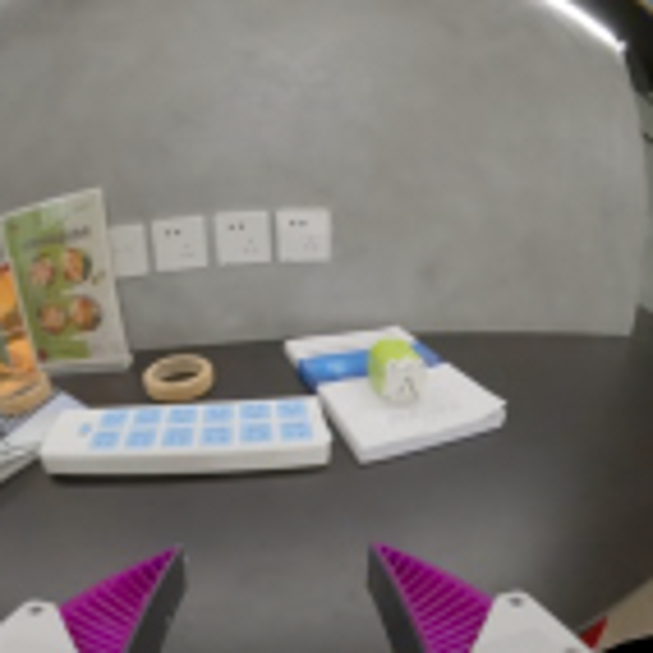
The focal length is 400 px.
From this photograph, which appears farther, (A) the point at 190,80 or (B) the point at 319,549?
(A) the point at 190,80

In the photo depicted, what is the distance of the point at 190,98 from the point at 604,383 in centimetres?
86.1

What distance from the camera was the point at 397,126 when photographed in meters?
0.633

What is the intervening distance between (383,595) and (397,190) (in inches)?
25.82

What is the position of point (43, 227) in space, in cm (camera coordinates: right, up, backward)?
(-44.1, 18.2, -51.8)

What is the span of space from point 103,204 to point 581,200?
0.952m

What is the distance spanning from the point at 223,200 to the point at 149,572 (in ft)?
1.956

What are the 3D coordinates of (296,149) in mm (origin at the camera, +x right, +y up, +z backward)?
(-39, 294, -617)

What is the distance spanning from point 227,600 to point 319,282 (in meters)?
0.537

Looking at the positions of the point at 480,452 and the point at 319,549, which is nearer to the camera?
the point at 319,549

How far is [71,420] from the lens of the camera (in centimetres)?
40.0

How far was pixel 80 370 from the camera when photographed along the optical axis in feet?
1.968

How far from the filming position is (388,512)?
1.135 feet

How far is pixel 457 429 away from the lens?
0.450 meters

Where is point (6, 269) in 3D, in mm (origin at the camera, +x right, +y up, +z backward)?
(-430, 102, -423)

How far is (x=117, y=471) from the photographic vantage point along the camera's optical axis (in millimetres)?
362

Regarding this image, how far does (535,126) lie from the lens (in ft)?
2.201

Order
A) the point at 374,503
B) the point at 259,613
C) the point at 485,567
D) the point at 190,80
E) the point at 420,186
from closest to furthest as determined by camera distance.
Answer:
the point at 259,613 < the point at 485,567 < the point at 374,503 < the point at 190,80 < the point at 420,186

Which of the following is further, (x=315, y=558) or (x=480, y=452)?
(x=480, y=452)

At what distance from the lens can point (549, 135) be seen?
0.682 m

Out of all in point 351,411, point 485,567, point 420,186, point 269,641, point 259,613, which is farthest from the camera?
point 420,186

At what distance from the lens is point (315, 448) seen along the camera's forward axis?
395 millimetres

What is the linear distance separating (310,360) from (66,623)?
0.526 m
